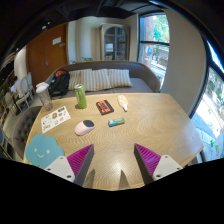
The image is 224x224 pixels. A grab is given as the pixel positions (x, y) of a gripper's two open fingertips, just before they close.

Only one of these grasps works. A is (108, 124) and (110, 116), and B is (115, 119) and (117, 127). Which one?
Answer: B

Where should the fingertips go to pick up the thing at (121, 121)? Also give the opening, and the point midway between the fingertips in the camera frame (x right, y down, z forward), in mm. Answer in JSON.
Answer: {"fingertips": [[111, 118], [122, 127]], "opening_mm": 81, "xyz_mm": [24, 58, 454]}

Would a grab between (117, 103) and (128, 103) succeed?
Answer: Yes

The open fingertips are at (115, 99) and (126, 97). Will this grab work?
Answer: No

